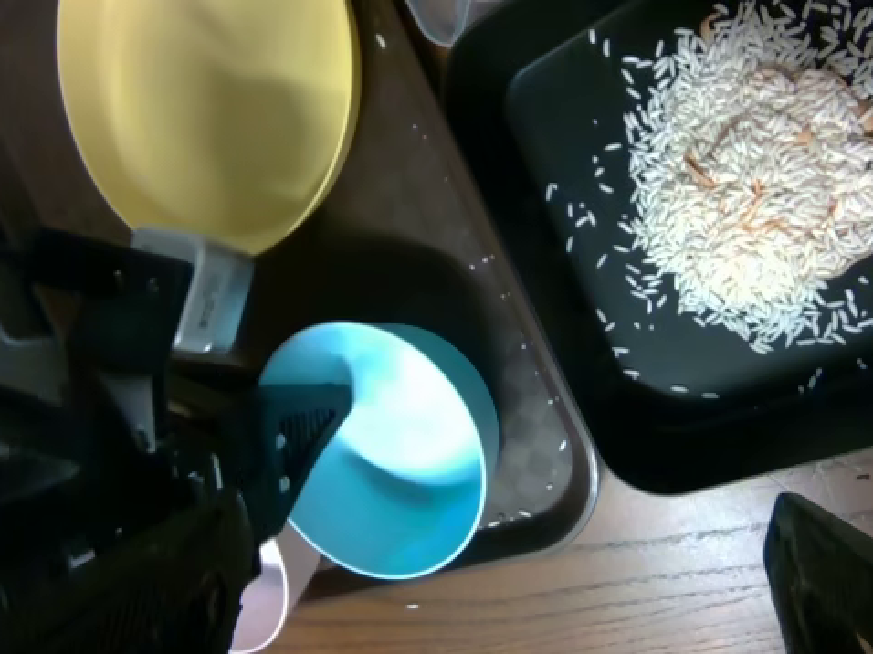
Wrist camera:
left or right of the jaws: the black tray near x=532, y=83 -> right
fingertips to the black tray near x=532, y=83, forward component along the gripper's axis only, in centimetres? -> 19.3
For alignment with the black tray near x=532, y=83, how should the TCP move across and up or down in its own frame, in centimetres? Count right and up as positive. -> 1.2, 6.1
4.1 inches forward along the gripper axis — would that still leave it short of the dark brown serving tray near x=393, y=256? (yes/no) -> Yes.
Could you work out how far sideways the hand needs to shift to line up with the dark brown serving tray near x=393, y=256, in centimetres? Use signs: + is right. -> -5.3
